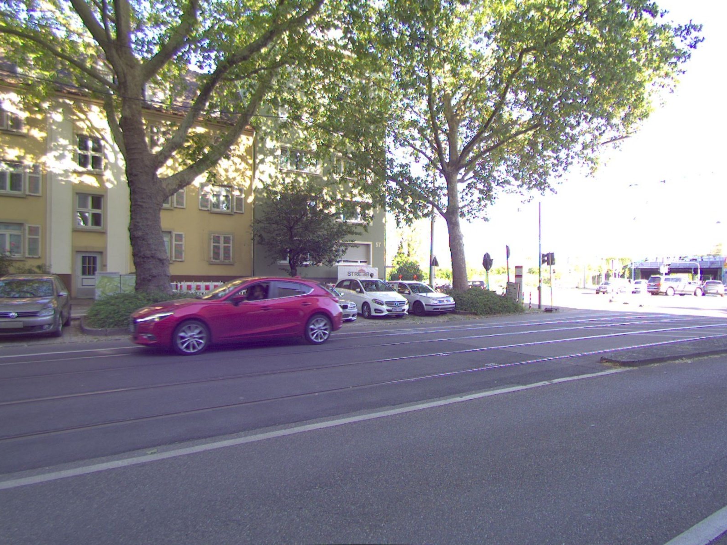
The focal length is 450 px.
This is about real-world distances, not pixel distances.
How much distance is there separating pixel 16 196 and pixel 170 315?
18789 millimetres

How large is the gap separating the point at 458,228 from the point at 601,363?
15785 mm

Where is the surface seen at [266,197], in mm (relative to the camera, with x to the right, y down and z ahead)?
(-6099, -4541, 28100)

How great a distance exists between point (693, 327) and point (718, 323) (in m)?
2.13

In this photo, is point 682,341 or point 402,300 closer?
point 682,341

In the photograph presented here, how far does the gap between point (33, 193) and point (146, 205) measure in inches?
491

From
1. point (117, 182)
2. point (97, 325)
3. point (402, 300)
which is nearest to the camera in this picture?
point (97, 325)

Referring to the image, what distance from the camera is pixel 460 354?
8.09 m

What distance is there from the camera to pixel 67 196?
74.4 ft

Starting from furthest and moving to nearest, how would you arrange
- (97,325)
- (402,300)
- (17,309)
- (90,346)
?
1. (402,300)
2. (97,325)
3. (17,309)
4. (90,346)

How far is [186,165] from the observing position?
619 inches

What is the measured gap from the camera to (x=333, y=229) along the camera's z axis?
2725cm

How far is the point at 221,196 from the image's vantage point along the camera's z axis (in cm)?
2752

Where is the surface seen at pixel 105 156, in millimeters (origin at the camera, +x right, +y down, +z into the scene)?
(-13585, -5875, 23642)

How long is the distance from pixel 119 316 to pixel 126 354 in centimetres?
511

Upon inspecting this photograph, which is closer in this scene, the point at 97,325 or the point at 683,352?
the point at 683,352

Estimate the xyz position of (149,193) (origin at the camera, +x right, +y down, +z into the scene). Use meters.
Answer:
(-6.75, -2.39, 14.15)

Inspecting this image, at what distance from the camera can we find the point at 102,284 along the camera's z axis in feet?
51.3

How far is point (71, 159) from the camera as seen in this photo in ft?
74.9

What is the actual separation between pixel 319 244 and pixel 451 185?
791cm

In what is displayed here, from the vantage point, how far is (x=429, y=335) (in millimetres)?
10836

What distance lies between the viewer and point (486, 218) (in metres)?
25.9

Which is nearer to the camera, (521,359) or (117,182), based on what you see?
(521,359)
